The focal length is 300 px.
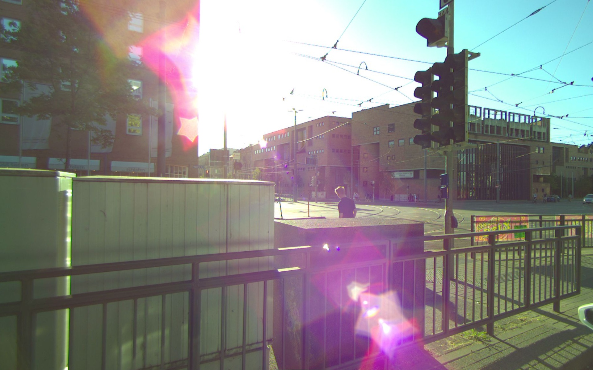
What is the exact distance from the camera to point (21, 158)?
70.6 feet

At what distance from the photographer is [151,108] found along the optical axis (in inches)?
522

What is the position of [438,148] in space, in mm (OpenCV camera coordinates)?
(2388, -641, 5206)

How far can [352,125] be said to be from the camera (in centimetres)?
7709

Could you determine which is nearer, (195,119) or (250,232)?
(250,232)

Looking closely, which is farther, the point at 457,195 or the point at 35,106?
the point at 457,195

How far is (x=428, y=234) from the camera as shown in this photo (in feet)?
35.9

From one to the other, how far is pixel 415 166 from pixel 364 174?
13.4 meters

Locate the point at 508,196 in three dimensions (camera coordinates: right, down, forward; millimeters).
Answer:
(45989, 1903, 66702)

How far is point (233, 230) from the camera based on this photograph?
37.8 ft

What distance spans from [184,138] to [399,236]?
73.4ft

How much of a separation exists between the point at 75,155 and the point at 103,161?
1.81 meters

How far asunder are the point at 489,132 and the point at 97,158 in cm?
7487

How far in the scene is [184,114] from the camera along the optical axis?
27.2m

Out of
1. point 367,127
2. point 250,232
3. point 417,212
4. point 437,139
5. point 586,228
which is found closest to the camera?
point 437,139

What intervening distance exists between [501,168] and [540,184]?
1961 centimetres

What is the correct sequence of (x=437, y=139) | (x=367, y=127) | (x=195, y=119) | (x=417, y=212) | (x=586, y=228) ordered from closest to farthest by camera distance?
1. (x=437, y=139)
2. (x=586, y=228)
3. (x=417, y=212)
4. (x=195, y=119)
5. (x=367, y=127)

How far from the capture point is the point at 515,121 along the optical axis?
72.6 metres

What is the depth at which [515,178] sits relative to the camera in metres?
67.9

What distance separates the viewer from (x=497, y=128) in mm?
72410

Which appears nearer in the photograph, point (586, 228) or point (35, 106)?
point (586, 228)

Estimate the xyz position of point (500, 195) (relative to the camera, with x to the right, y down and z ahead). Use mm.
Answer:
(43604, 1805, 65780)

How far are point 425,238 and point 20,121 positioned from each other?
23.0 meters
